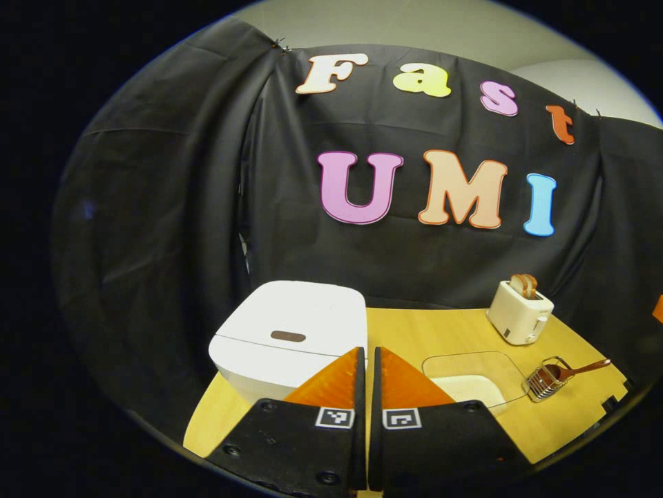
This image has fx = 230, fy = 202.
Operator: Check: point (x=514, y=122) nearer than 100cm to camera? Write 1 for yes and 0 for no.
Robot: 1
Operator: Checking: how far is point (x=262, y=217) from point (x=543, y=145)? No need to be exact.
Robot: roughly 113cm
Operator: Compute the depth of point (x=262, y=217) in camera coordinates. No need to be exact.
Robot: roughly 75cm
